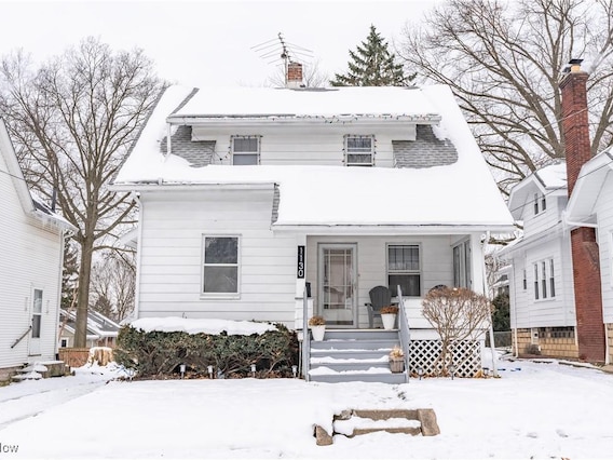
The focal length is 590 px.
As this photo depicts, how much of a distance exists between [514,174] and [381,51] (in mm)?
11910

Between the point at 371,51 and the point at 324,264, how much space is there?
23.4 metres

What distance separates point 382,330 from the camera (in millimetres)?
12220

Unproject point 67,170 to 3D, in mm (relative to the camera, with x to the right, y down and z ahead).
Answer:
(-10961, -2745, 27003)

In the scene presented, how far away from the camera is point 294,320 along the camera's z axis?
1297cm

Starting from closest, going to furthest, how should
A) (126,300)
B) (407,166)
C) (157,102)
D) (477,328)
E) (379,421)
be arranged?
(379,421), (477,328), (407,166), (157,102), (126,300)

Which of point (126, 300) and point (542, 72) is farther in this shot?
point (126, 300)

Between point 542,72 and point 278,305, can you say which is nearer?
point 278,305

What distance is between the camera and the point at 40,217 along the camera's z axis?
1782 centimetres

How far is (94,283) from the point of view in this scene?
176 feet

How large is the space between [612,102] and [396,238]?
50.6 ft

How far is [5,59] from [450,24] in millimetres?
19893

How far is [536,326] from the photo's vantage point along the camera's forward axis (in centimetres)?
2015

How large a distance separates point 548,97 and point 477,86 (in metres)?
3.14

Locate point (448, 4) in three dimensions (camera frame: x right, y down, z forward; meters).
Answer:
(6.50, -10.30, 27.07)

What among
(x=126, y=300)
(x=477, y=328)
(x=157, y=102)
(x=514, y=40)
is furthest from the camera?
(x=126, y=300)

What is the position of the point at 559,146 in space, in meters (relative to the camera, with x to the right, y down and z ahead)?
(10.33, -3.41, 24.15)

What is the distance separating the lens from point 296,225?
12.0m

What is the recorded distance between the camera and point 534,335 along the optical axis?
21.0 meters

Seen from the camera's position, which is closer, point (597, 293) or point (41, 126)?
point (597, 293)

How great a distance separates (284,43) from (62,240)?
10.2 metres

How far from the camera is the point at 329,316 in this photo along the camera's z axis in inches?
556

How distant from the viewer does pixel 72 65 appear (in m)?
26.6
